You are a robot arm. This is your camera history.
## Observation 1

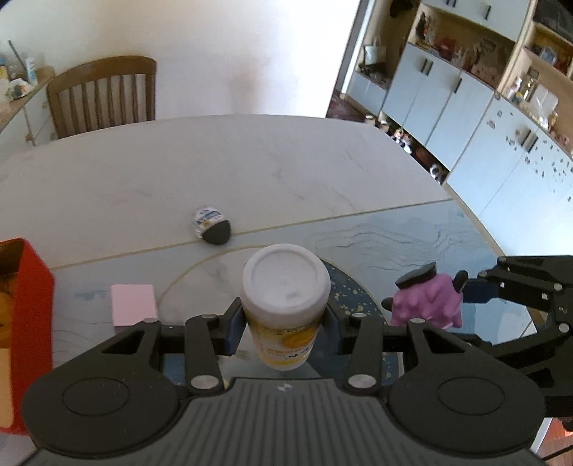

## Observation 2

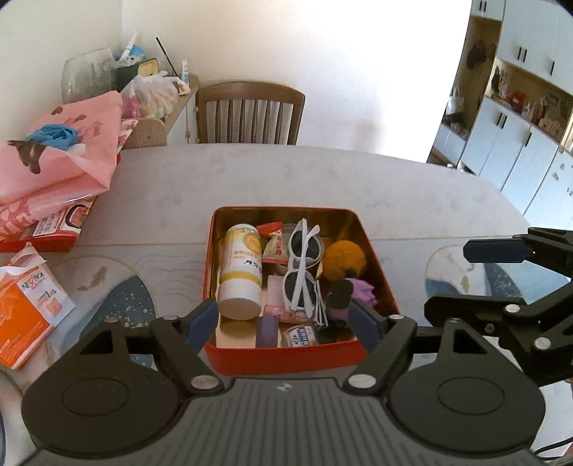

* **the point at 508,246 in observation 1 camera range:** 56.8 in
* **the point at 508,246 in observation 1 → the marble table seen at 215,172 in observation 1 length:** 80.4 in
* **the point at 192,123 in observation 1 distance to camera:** 17.2 in
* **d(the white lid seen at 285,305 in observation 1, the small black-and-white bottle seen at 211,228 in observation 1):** 7.4 in
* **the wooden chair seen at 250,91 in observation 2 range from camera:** 38.6 in
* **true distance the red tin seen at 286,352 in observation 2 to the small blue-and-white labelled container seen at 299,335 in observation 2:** 1.8 in
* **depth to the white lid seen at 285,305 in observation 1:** 4.4 in
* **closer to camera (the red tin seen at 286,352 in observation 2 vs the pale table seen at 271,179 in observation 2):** the red tin
